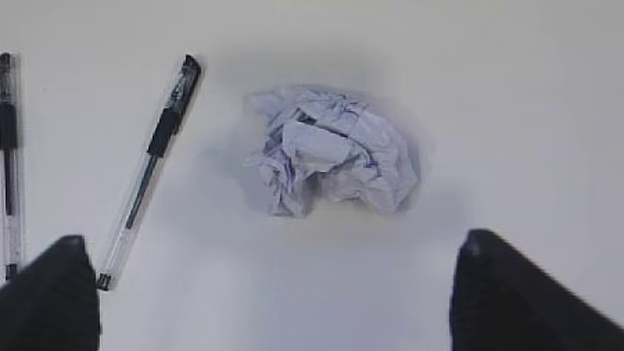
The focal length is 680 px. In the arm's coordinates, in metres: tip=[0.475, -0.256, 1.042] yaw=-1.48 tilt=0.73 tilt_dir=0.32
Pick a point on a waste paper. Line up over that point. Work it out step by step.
Waste paper: at (332, 151)
Spot straight below the gripper: (360, 285)
Error right in the picture ≈ -0.008 m
Error up in the picture ≈ 0.066 m
Picture right, in the arm's axes = (cos(yaw), sin(yaw)) = (cos(-1.48), sin(-1.48)) = (0.091, -0.996)
Picture up, in the arm's axes = (-sin(yaw), cos(yaw)) = (0.996, 0.091)
Move = error right × picture right + error up × picture up = -0.008 × (0.091, -0.996) + 0.066 × (0.996, 0.091) = (0.065, 0.014) m
New position = tip + move = (0.475, -0.256) + (0.065, 0.014) = (0.540, -0.242) m
Length of the move = √(0.065² + 0.014²) = 0.066 m
Lined up before the move (within 0.02 m)? 0.066 ≥ 0.02, so no
